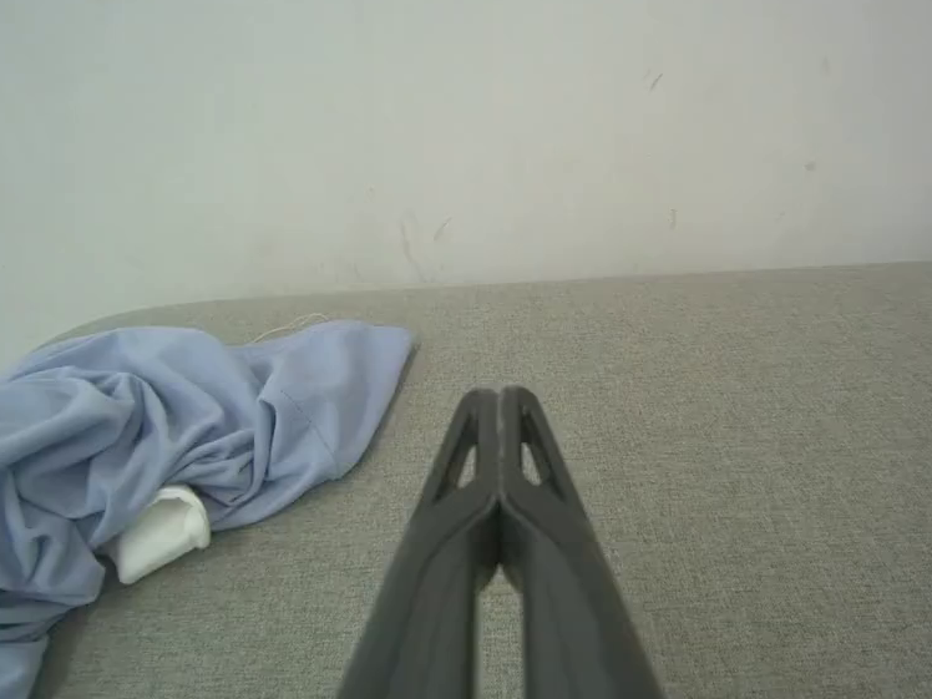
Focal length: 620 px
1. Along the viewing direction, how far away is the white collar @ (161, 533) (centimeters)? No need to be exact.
25 centimeters
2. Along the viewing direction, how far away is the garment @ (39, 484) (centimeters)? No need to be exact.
24 centimeters
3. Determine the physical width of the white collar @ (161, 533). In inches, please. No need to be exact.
1 inch
